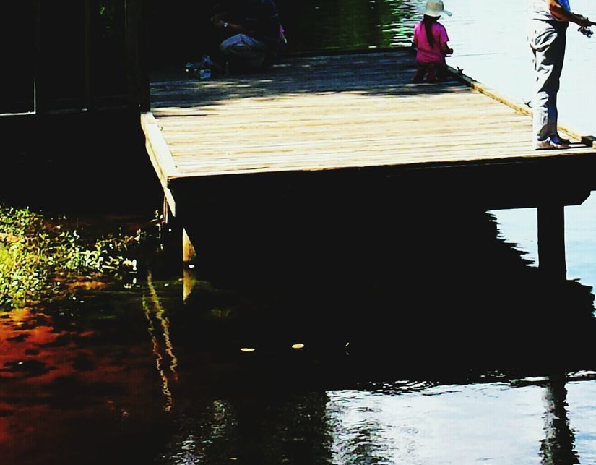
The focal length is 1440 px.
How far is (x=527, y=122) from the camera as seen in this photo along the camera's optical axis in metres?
11.4

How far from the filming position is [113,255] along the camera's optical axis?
1168cm

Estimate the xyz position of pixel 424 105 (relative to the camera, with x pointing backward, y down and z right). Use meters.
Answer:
(-12.47, -1.10, 1.10)

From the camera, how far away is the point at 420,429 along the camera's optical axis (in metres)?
8.17

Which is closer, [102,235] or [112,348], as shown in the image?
[112,348]

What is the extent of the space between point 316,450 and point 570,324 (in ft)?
9.73

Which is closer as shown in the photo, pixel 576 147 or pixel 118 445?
pixel 118 445

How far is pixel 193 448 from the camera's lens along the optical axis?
7853 millimetres

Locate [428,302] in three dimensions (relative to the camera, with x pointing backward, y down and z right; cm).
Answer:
(-1050, 51, 95)

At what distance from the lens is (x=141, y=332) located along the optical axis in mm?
9837

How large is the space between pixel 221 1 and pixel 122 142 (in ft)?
5.77

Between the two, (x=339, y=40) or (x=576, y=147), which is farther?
(x=339, y=40)

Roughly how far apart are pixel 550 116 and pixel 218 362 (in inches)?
115

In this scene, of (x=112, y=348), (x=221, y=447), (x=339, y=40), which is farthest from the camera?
(x=339, y=40)

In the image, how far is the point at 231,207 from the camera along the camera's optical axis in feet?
32.4

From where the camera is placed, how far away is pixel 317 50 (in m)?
15.7

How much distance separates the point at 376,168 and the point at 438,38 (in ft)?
12.8

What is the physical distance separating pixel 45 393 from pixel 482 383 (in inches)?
104

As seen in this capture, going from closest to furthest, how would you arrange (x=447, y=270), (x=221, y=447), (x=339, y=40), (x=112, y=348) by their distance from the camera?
(x=221, y=447)
(x=112, y=348)
(x=447, y=270)
(x=339, y=40)

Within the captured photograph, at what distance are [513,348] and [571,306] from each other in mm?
1174

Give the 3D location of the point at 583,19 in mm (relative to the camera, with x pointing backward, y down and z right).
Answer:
(-9730, -1451, 1944)

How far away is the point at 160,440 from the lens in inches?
314

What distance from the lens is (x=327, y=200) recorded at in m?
10.0
